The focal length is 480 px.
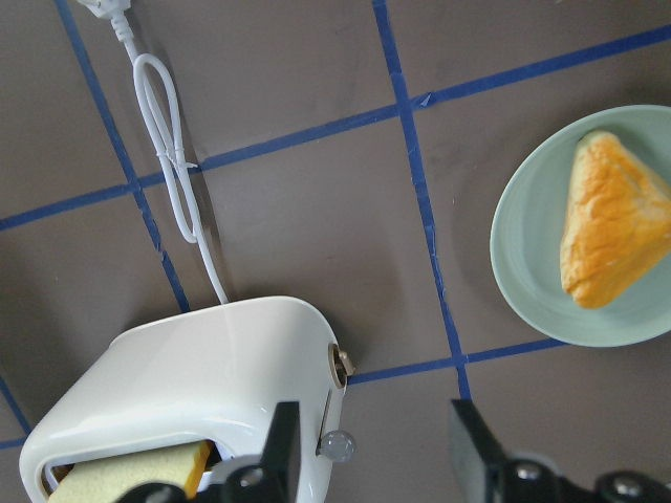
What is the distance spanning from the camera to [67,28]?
0.389 meters

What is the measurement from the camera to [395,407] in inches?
19.28

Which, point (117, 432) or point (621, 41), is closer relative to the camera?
point (117, 432)

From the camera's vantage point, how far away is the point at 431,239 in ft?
1.393

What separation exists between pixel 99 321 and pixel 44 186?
5.57 inches

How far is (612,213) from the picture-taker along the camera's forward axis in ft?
1.169

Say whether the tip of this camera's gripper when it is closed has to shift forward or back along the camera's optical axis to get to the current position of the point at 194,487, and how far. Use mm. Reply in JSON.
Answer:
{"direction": "forward", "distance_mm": 148}

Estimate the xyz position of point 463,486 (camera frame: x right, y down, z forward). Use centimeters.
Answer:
(3.5, 6.9, 13.9)

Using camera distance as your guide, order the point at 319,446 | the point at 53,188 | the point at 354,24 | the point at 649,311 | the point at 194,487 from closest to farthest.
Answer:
the point at 194,487 < the point at 319,446 < the point at 354,24 < the point at 649,311 < the point at 53,188

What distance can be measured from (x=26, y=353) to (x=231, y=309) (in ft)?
0.856

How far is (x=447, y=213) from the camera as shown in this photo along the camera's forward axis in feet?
1.362

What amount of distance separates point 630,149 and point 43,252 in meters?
0.526

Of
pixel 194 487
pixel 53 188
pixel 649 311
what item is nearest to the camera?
pixel 194 487

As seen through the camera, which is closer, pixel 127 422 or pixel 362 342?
pixel 127 422

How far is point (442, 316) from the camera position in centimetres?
45.0

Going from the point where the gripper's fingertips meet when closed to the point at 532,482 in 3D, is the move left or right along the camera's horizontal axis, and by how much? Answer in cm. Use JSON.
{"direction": "right", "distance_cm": 3.1}

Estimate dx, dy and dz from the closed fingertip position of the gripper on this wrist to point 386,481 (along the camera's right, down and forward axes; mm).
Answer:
(37, 193, 365)

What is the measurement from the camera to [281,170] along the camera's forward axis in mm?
415

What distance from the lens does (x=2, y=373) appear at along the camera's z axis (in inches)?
20.72

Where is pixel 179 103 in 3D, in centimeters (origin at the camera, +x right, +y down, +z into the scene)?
(-13.5, -12.1, 40.3)

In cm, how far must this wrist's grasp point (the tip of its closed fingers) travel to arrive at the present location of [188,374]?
21.7

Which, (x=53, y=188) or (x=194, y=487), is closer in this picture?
(x=194, y=487)

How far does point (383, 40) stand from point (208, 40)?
0.138 meters

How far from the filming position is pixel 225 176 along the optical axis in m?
0.422

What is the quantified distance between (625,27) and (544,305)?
0.225 meters

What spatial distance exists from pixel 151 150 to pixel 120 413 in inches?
8.62

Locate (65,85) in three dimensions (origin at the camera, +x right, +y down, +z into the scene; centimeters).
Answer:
(-23.3, -13.7, 40.7)
